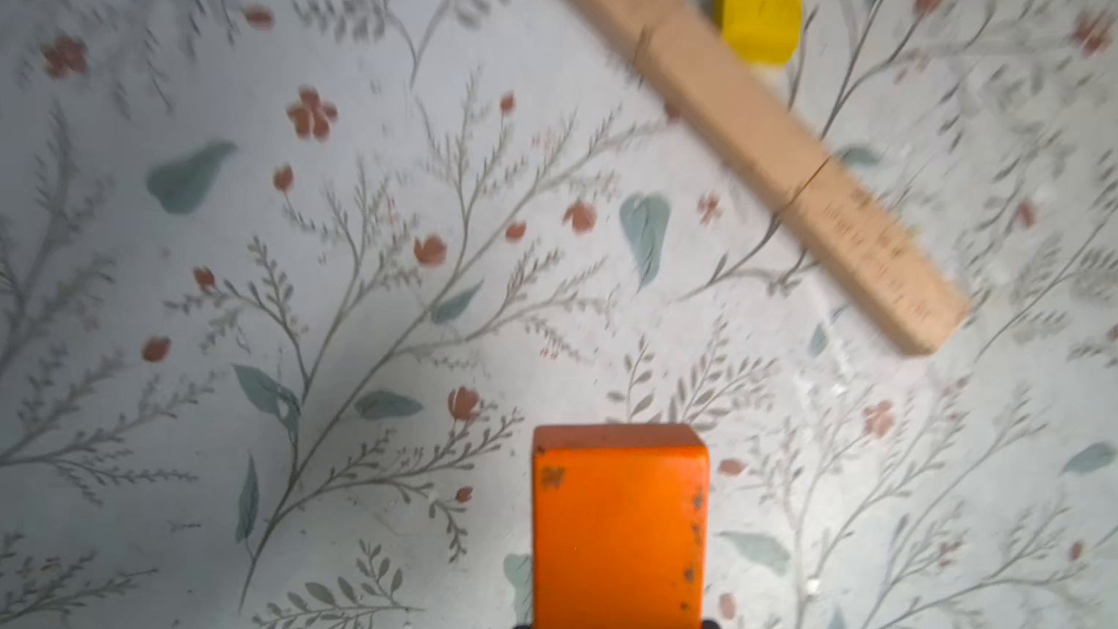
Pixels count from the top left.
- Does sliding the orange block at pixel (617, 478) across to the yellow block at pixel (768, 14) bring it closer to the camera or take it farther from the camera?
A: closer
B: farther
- B
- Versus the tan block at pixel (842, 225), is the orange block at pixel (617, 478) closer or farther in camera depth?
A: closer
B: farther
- A
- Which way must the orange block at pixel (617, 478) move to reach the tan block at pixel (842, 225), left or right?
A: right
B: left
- A
